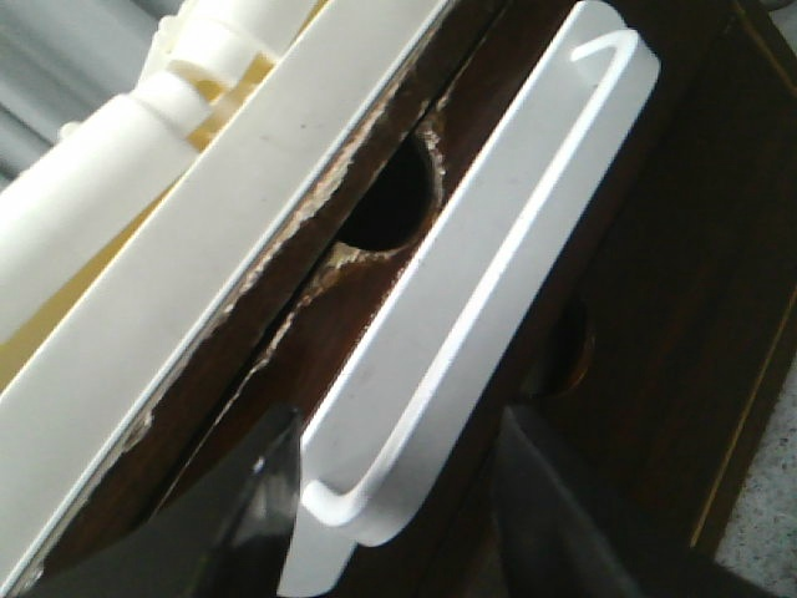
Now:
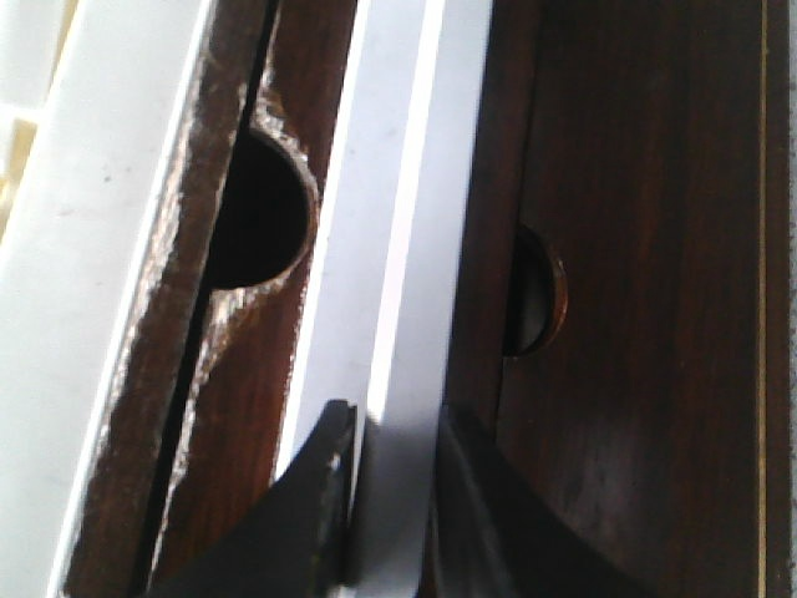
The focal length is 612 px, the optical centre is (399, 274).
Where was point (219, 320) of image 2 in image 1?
[334, 264]
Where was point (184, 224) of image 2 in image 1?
[344, 185]
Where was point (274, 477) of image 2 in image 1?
[324, 399]
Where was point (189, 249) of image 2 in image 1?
[340, 204]
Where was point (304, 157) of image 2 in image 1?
[442, 172]
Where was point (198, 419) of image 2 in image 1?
[291, 329]
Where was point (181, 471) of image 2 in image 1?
[263, 361]
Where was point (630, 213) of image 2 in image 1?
[661, 328]
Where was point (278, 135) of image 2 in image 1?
[431, 147]
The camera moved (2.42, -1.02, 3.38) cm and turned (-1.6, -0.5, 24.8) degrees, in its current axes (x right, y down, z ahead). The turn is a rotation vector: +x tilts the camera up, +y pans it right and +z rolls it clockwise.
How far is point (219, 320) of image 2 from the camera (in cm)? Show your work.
Match in image 1: (334, 264)
Lens distortion: small
Corrected for the turn = (334, 264) rotated by (1.6, 0.5, -24.8) degrees = (337, 274)
Shift in x = 337 - 219 = 118 px
Pixels from centre = 337 - 399 = -62 px
Depth = (focal length * move right - pixels from centre * move ahead) / shift = (612 * 2.42 - (-62) * 3.38) / 118 = (1481.04 - (-209.56)) / 118 = 1690.6 / 118 = 14.3 cm
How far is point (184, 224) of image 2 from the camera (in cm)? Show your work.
Match in image 1: (344, 185)
Lens distortion: small
Corrected for the turn = (344, 185) rotated by (1.6, 0.5, -24.8) degrees = (313, 198)
Shift in x = 313 - 184 = 129 px
Pixels from centre = 313 - 399 = -86 px
Depth = (focal length * move right - pixels from centre * move ahead) / shift = (612 * 2.42 - (-86) * 3.38) / 129 = (1481.04 - (-290.68)) / 129 = 1771.72 / 129 = 13.7 cm
